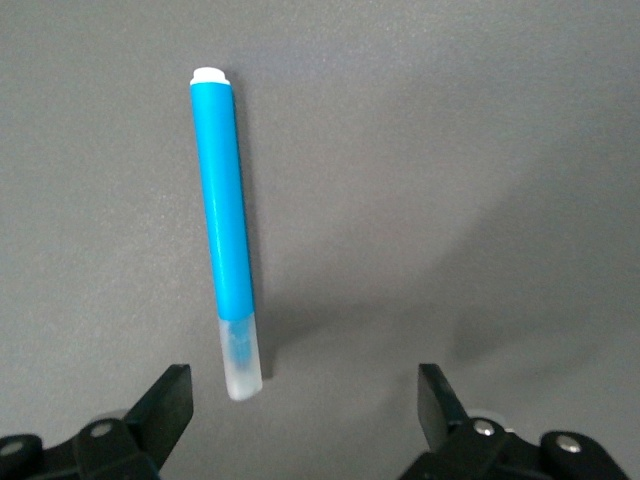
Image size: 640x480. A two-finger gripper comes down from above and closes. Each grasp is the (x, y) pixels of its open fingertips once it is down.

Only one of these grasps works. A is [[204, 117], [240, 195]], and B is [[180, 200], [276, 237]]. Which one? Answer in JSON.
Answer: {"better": "B", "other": "too_narrow"}

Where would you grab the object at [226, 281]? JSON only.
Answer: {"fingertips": [[188, 246], [276, 240]]}

